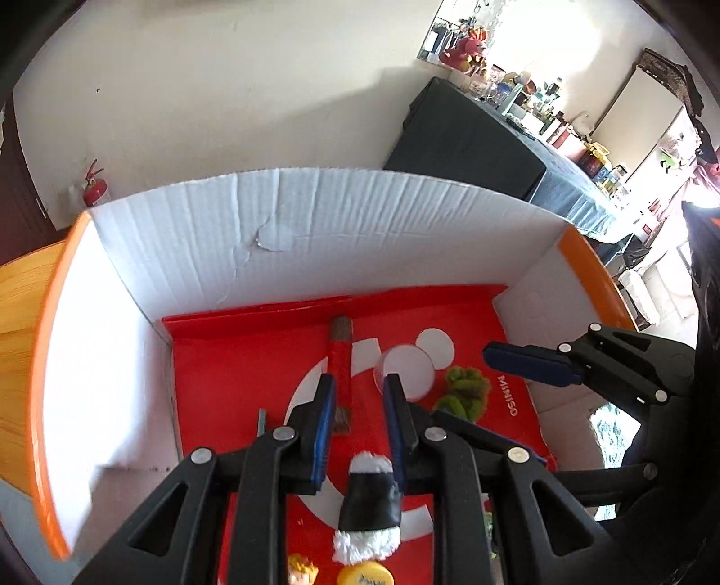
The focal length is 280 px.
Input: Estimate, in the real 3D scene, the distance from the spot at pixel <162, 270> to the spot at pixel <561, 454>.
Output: 11.9 in
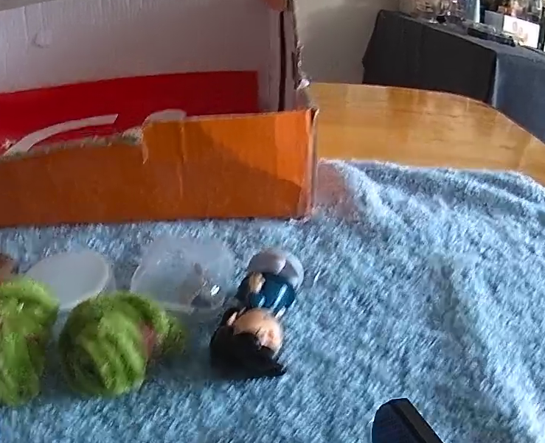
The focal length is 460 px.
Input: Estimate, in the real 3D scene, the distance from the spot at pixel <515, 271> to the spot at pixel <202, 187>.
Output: 6.3 in
